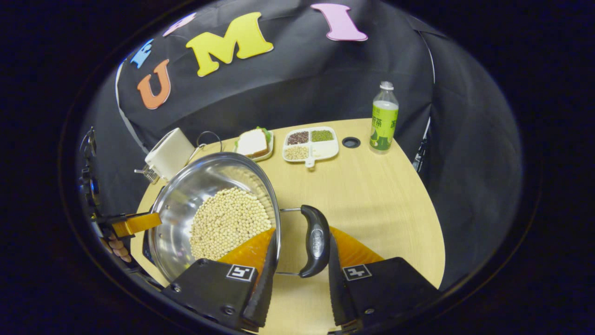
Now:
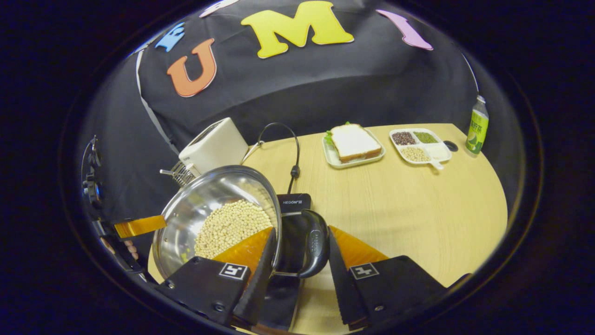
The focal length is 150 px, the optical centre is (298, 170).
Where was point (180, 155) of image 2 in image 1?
[146, 159]
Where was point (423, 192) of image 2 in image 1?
[287, 186]
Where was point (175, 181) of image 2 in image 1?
[146, 178]
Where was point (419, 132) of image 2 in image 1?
[319, 130]
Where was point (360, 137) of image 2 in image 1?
[255, 140]
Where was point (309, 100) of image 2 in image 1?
[235, 108]
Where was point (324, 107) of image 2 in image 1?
[248, 113]
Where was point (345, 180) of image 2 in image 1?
hidden
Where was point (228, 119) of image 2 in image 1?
[178, 129]
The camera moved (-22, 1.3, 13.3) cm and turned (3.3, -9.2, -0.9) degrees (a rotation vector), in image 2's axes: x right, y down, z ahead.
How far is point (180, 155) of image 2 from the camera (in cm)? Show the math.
Match in image 1: (146, 159)
Lens distortion: too large to triangulate
Estimated depth: about 32.9 cm
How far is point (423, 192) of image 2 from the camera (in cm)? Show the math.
Match in image 1: (287, 186)
Lens distortion: too large to triangulate
Estimated depth: about 21.9 cm
